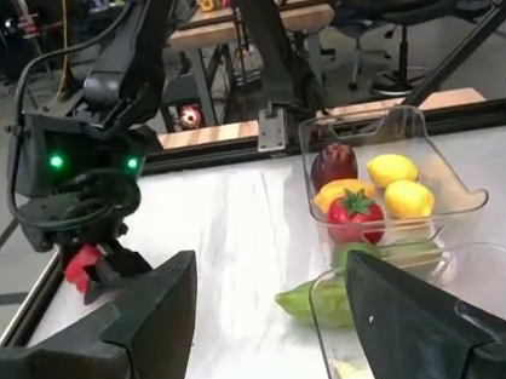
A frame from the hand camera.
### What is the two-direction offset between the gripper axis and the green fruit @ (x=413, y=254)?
17.8 centimetres to the right; 13.8 centimetres down

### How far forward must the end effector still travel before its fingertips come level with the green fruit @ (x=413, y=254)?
Approximately 27.4 centimetres

